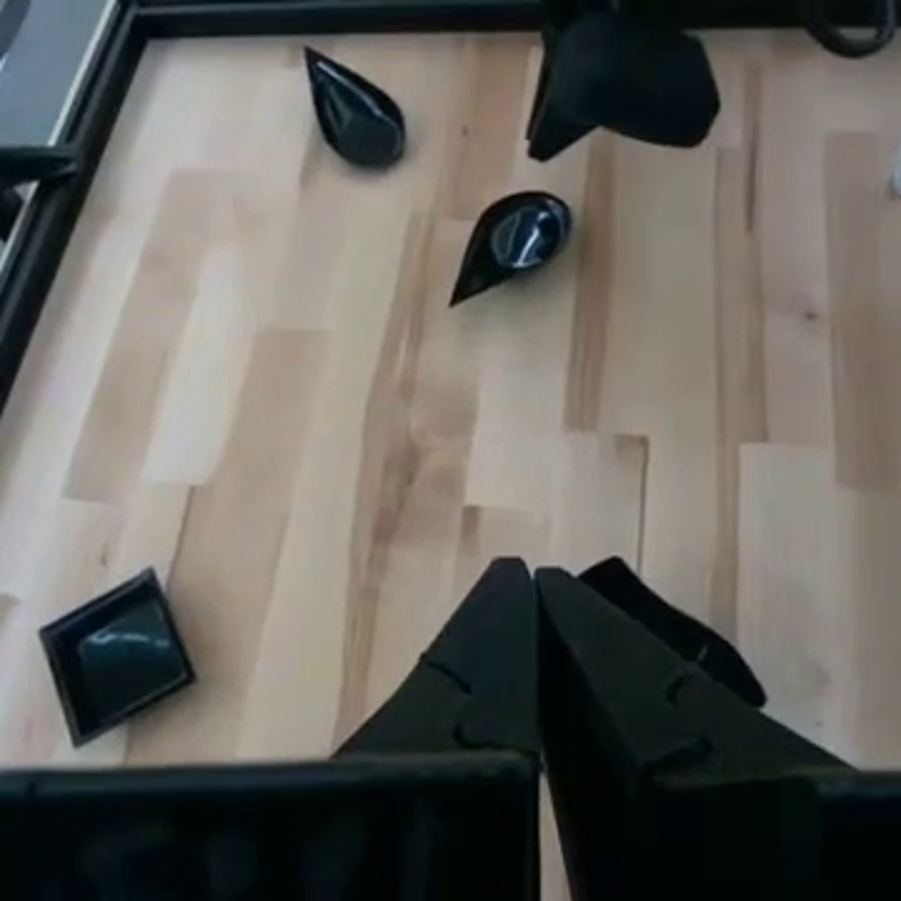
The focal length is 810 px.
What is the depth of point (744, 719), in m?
0.065
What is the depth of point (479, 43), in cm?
52.1
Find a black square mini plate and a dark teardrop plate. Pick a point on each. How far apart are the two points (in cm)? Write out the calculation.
Black square mini plate: pixel (113, 646), depth ≈ 38.5 cm
Dark teardrop plate: pixel (356, 113), depth ≈ 49.0 cm
Offset across the image ≈ 31.5 cm
Depth offset = 49.0 - 38.5 = 10.5 cm
Total distance = sqrt(offset across the image^2 + depth offset^2) = sqrt(31.5^2 + 10.5^2) = 33.2 cm
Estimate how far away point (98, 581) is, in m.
0.410
